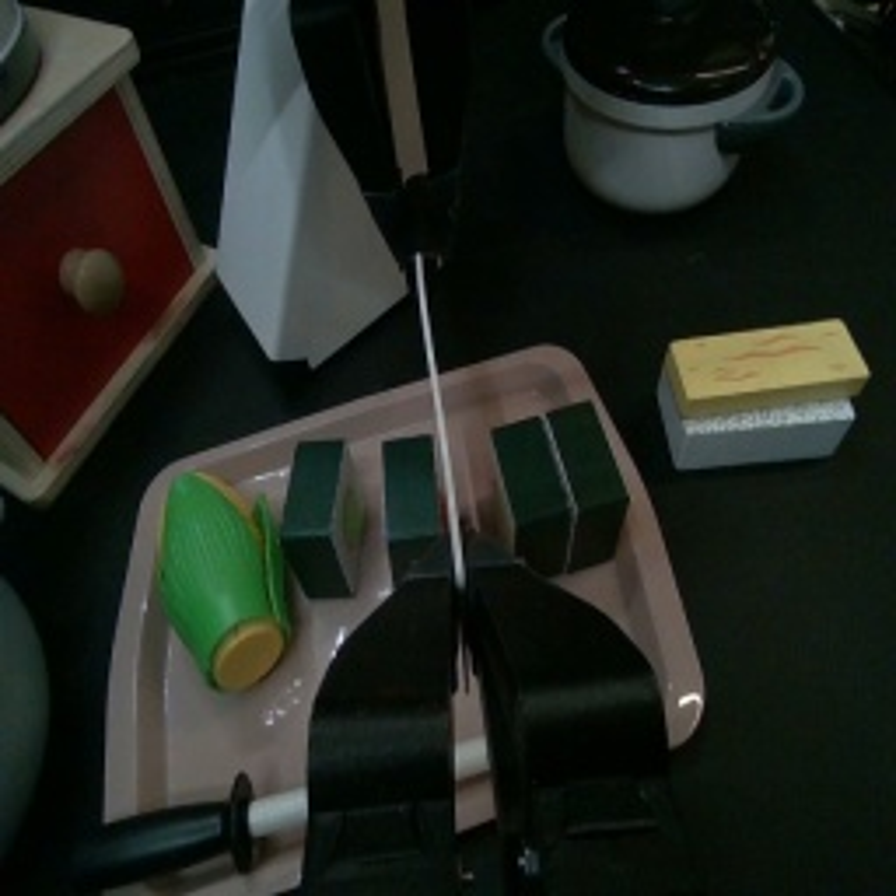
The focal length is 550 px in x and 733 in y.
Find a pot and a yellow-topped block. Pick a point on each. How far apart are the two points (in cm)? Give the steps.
Pot: pixel (659, 117), depth: about 28.6 cm
Yellow-topped block: pixel (799, 362), depth: about 22.7 cm
Difference in the image plane: about 11.0 cm
Depth difference = 28.6 - 22.7 = 5.9 cm
Distance = sqrt(difference in the image plane^2 + depth difference^2) = sqrt(11.0^2 + 5.9^2) = 12.5 cm
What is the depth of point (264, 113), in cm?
25.8
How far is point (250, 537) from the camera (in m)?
0.214
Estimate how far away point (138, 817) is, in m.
0.184
